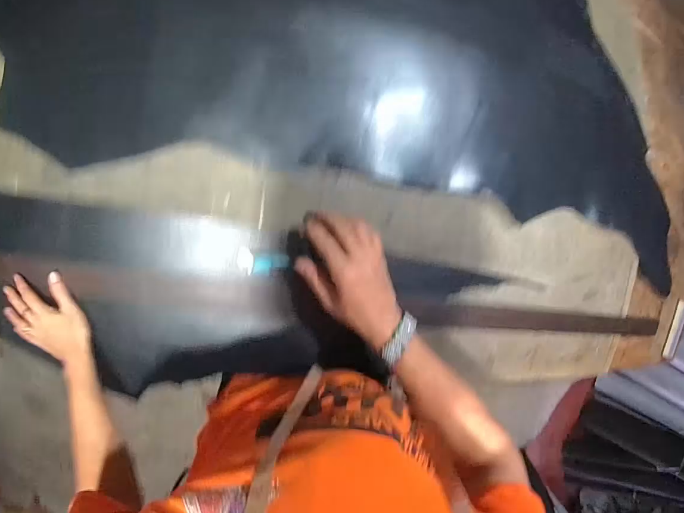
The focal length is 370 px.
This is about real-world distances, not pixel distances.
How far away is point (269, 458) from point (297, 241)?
31.3cm

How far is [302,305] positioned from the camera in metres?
0.53

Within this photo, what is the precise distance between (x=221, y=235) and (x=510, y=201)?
45.5 centimetres

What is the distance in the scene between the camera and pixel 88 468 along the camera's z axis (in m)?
0.31

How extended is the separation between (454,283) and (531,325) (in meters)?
0.21

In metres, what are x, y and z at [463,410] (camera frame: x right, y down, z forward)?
(0.143, 0.168, 0.371)

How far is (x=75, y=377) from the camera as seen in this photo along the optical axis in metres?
0.38

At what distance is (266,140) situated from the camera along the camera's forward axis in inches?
18.32

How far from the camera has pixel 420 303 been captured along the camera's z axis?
1.845 ft

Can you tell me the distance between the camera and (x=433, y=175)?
514 mm

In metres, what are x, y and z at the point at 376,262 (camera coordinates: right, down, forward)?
(0.041, 0.007, 0.441)

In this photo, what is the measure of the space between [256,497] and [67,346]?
0.38 m

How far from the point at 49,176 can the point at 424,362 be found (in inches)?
22.51

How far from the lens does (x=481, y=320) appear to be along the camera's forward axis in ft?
1.96

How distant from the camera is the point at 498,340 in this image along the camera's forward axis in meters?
0.62

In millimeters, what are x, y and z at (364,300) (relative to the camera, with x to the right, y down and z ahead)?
(27, 50, 422)

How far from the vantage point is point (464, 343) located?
60.0cm

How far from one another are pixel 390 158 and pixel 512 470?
1.386ft
